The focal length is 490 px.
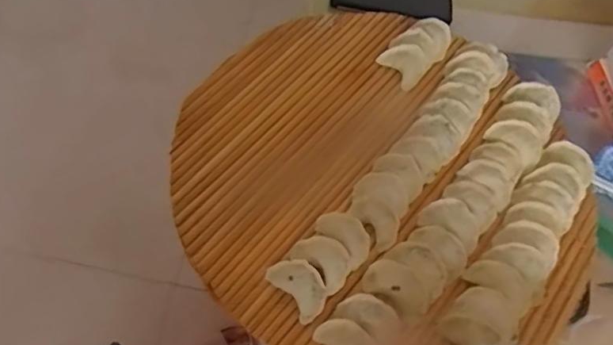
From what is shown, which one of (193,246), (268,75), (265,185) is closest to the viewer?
(193,246)

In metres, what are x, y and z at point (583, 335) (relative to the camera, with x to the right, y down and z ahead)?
(0.250, 0.149, 0.482)

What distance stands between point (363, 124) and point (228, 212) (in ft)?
0.60

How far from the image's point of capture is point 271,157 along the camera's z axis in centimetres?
50.9

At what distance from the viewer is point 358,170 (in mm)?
515

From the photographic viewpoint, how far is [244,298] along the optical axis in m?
0.43

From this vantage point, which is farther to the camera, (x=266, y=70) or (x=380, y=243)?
(x=266, y=70)

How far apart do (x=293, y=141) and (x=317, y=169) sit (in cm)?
4.2

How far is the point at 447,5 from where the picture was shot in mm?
755

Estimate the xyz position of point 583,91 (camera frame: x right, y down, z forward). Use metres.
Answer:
(0.362, -0.106, 0.712)

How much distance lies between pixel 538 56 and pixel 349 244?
0.44m

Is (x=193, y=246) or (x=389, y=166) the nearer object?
(x=193, y=246)

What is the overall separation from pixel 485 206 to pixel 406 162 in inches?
3.34

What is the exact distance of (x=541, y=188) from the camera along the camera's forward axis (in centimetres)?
51.7

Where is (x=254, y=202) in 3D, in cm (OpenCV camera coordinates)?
(-5.1, 2.9, 47.7)

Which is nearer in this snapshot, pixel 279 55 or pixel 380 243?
pixel 380 243

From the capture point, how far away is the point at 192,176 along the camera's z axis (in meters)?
0.48

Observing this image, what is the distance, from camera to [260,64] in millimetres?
557

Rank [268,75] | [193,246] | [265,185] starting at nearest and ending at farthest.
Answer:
1. [193,246]
2. [265,185]
3. [268,75]

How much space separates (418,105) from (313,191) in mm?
171

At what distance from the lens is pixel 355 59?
601 mm

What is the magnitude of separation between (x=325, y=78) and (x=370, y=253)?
0.22m

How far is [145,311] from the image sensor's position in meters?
0.96
